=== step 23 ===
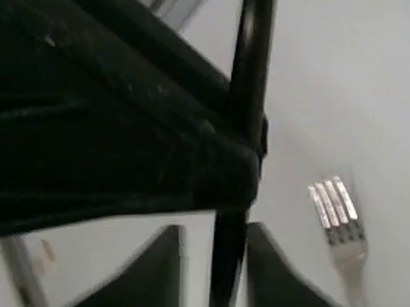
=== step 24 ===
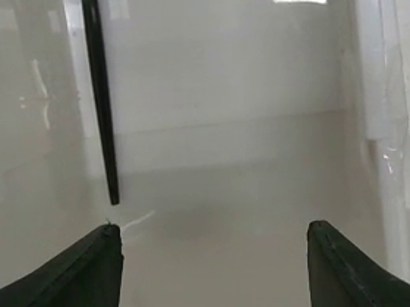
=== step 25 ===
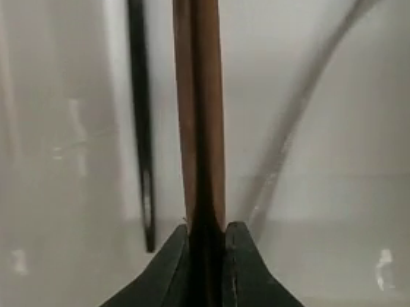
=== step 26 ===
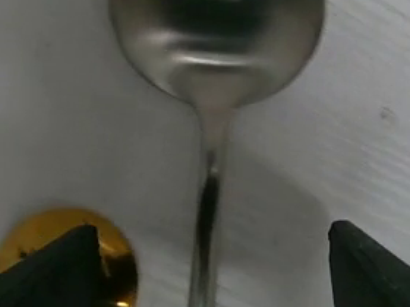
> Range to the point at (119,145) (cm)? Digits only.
15.3
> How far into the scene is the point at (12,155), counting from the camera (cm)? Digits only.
15.6
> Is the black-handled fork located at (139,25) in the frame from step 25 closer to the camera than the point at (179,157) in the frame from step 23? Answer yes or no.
No.
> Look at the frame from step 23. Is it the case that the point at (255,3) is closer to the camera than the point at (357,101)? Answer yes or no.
Yes.
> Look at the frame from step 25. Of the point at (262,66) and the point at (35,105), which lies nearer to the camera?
point at (35,105)
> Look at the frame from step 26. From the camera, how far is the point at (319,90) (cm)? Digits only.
14.5
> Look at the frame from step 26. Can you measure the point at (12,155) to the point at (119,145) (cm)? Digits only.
2.9
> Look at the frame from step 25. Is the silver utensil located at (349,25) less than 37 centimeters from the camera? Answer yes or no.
Yes.
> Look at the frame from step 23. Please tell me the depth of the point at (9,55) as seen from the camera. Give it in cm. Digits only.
9.2
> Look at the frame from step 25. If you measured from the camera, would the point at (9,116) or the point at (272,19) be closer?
point at (9,116)
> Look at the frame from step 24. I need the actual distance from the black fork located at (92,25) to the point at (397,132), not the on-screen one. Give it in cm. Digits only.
15.6
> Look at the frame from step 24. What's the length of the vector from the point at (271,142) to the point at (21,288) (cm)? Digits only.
17.4
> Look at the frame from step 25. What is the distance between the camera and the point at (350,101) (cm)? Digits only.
21.9
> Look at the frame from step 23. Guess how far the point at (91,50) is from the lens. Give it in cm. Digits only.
9.3
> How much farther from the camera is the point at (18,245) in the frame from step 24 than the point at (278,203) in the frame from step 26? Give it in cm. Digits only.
6.4
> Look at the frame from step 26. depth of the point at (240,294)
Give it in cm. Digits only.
16.2
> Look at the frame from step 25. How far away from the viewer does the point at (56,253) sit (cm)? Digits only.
19.8
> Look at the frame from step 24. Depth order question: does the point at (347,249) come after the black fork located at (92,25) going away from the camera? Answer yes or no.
No.
